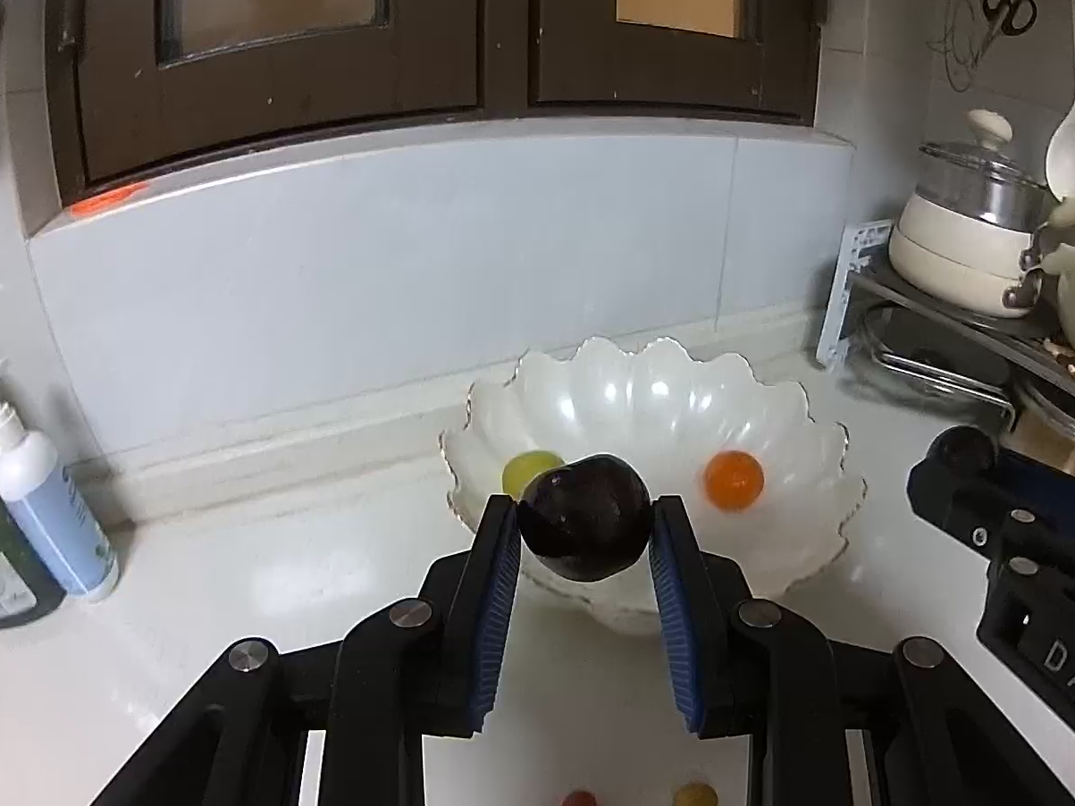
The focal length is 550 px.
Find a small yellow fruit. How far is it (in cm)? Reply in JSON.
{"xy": [692, 803], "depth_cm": 19.8}
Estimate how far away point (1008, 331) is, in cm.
39.3
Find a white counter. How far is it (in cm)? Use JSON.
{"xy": [233, 596], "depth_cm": 30.0}
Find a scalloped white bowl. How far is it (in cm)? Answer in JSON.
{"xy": [805, 426], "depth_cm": 40.1}
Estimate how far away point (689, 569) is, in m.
0.089
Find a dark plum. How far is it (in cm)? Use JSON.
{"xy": [585, 517], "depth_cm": 11.1}
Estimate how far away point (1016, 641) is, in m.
0.069
